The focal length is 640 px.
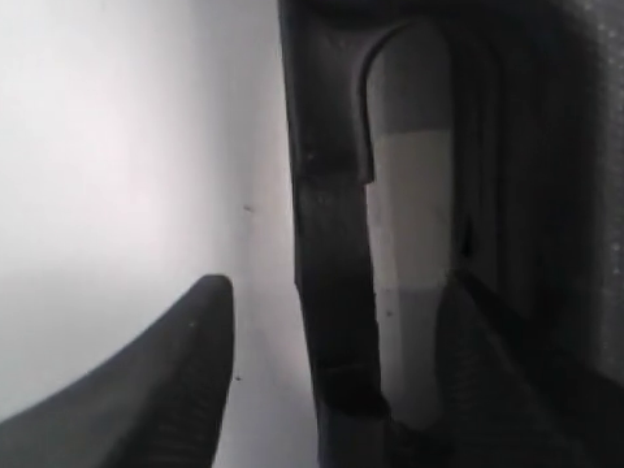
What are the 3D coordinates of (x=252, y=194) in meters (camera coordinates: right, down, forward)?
(-0.015, -0.010, 0.159)

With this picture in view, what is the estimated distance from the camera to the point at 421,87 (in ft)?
0.506

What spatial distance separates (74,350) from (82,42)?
3.01 inches

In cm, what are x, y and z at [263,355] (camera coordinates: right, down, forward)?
(-1.3, 3.2, 17.5)

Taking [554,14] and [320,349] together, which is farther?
[320,349]

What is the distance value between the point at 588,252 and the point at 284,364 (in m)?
0.093

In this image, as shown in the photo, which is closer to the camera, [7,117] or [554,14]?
[554,14]

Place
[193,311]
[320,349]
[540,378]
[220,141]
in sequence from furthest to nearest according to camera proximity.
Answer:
[220,141]
[320,349]
[193,311]
[540,378]

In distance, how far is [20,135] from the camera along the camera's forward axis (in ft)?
0.487

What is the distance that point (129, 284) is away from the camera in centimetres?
16.4

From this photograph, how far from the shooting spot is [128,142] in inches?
5.97

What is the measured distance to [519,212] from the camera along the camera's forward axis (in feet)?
0.380

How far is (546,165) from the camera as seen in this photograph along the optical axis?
0.353 feet

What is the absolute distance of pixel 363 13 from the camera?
0.098m

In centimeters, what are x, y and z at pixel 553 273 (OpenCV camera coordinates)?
(4.2, 0.7, 11.3)

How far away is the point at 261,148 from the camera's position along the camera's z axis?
156 mm

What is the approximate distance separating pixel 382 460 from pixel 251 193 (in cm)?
6.8

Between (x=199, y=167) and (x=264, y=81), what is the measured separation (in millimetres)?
26

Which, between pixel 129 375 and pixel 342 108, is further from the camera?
pixel 342 108

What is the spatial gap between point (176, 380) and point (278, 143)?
0.082m

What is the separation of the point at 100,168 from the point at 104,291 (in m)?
0.032

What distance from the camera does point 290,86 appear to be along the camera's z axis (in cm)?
11.3

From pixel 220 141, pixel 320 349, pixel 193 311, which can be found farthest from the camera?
pixel 220 141
